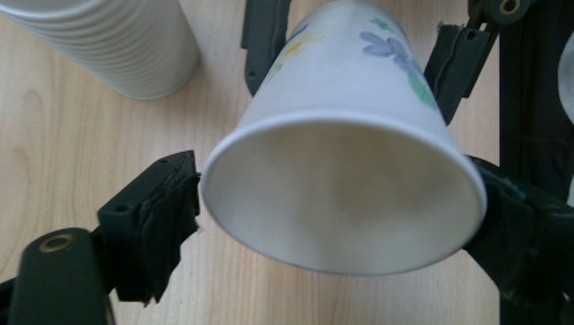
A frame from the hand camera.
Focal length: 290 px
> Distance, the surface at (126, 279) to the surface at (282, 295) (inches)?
5.9
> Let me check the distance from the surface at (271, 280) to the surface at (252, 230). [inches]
4.4
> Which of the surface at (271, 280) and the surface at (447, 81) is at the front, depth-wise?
surface at (447, 81)
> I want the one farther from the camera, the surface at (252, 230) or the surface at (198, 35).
surface at (198, 35)
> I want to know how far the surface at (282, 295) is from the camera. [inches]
7.8
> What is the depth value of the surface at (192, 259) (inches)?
7.9
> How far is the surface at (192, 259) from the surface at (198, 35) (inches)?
6.4
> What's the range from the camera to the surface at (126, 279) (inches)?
2.7
